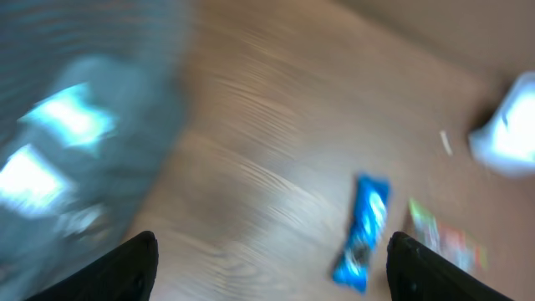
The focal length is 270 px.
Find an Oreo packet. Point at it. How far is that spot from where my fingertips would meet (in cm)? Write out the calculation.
Where the fingertips would meet: at (265, 247), depth ≈ 9.5 cm
Oreo packet: at (349, 274), depth ≈ 46.0 cm
Ahead = object depth - fingertip depth = 46.0 - 9.5 = 36.5 cm
Right of the fingertips ≈ 13.9 cm
Down from the fingertips ≈ 17.6 cm
Straight-line distance = sqrt(ahead^2 + right^2 + down^2) = sqrt(36.5^2 + 13.9^2 + 17.6^2) = 42.8 cm
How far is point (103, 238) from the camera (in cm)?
43.9
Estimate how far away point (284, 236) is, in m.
0.466
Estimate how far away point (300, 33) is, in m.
0.523
